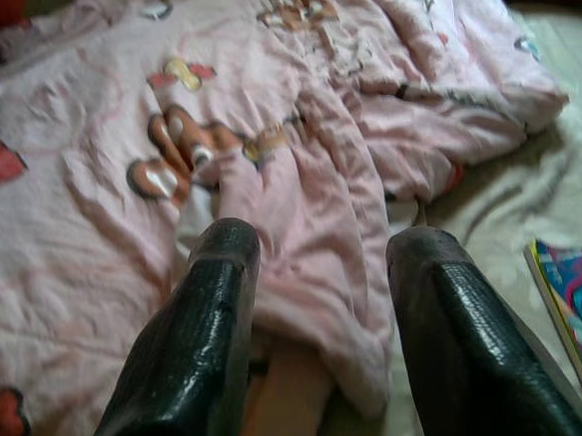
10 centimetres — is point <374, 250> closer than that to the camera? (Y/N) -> N.
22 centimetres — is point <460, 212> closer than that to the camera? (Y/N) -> N.
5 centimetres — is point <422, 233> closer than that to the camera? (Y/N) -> N.
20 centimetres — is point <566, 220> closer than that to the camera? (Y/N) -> N.
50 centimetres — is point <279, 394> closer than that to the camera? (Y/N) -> Y.
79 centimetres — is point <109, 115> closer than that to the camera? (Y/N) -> Y.
